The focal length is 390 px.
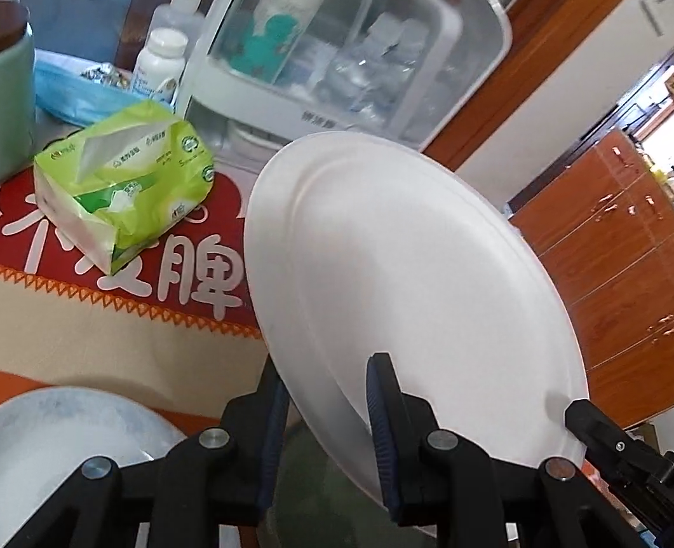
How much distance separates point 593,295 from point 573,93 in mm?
1531

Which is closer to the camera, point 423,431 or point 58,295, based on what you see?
point 423,431

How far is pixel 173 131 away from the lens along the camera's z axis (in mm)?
290

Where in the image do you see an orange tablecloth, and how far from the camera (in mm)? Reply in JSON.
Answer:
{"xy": [8, 344], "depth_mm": 193}

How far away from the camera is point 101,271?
263 millimetres

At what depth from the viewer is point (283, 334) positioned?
0.12 metres

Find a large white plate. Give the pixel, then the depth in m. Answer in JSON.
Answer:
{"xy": [408, 294], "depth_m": 0.188}

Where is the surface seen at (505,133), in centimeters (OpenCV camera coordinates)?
(26.8, -22.0, 54.8)

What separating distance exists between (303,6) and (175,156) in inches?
6.88

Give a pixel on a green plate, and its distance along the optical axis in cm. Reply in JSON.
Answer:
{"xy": [345, 547], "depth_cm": 24.3}

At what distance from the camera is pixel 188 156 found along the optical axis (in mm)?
298

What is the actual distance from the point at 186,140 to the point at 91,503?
0.30m

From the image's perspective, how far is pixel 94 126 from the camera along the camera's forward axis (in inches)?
9.99

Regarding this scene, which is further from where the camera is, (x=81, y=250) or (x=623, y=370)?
(x=623, y=370)

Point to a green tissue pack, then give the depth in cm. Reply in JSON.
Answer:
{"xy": [123, 186], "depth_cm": 24.0}

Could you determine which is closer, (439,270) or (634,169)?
(439,270)

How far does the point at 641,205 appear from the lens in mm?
1467

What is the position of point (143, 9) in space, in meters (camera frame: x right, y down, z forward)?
(-0.236, -0.325, 0.356)

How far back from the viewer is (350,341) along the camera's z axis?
15.2 cm

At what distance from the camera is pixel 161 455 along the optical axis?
205 mm

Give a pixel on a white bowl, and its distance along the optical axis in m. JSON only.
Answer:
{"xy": [60, 465], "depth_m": 0.171}

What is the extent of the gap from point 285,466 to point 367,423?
162mm
